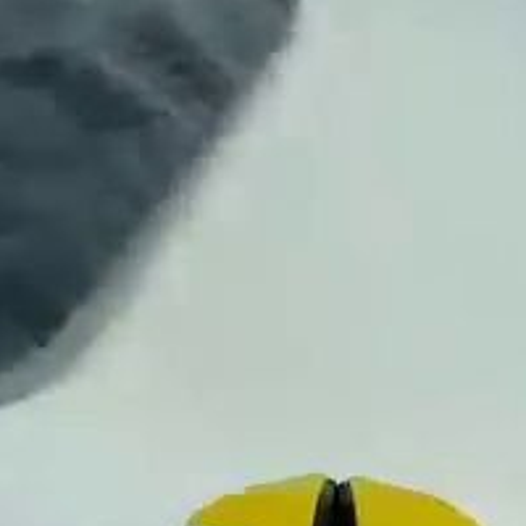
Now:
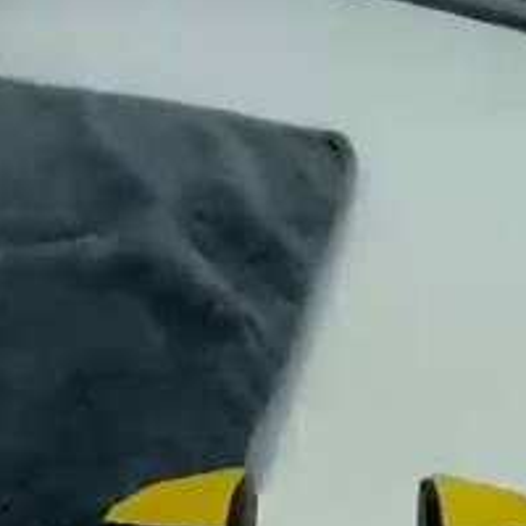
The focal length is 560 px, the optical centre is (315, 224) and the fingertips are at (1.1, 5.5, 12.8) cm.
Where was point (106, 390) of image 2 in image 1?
out of view
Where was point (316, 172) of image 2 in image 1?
[258, 13]
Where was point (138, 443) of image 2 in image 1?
[19, 210]
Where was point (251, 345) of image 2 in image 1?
[159, 136]
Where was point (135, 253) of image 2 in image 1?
[53, 50]
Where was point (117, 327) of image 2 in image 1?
[20, 116]
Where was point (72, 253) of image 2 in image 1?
out of view
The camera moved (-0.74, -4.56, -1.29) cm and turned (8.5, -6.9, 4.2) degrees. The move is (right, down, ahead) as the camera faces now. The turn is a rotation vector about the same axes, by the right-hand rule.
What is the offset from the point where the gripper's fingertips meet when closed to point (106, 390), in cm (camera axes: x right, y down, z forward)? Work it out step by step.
Same point in image 1: out of view, so can't triangulate
Depth by eye: about 18.3 cm
Right of the camera: about -7.4 cm
Down from the camera: about 5.9 cm
From the fingertips = (right, down, depth) - fingertips = (-7.4, 5.9, 18.3) - (1.1, 5.5, 12.8) = (-8.5, 0.4, 5.5) cm
Would closing now pinch that exact spot? no
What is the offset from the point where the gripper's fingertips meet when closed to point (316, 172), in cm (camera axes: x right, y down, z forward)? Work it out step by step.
Same point in image 1: (258, 13)
Lens distortion: too large to triangulate
Depth by eye: about 34.3 cm
Right of the camera = (x - centre x) * depth / focal length = (316 - 315) * 34.3 / 560 = 0.1 cm
Down from the camera = (y - centre y) * depth / focal length = (172 - 224) * 34.3 / 560 = -3.2 cm
From the fingertips = (right, down, depth) - fingertips = (0.1, -3.2, 34.3) - (1.1, 5.5, 12.8) = (-1.0, -8.7, 21.5) cm
Would closing now pinch that exact spot? no
